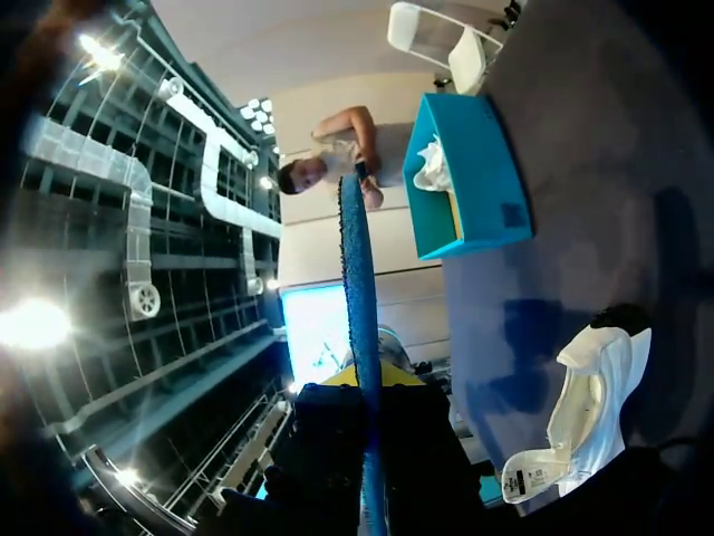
Query: does the camera sit more than 100 cm from point <189, 373>
Answer yes or no.
Result: Yes
Query: which is deeper point <238, 347> or point <258, 238>
Result: Point <258, 238>
Query: Tell me the distance between the camera and point <198, 133>. In cm, please. No need to be exact.
Result: 301 cm
Query: What's the depth of point <213, 140> in this frame, in cm? No need to be exact.
Result: 333 cm
Query: If I'm looking through this camera, how far away is point <324, 78>, in cm? No need to be exact.
Result: 139 cm
Query: how far between point <233, 242> and point <238, 347>
In cm, please. No need to be exact.
Result: 247 cm
Query: Estimate how far from the lens point <233, 242> is. In cm, please. No need to be exact.
Result: 483 cm
Query: Work out how far point <213, 140> is from point <258, 238>. In cm, please. No need to be exact.
Result: 275 cm
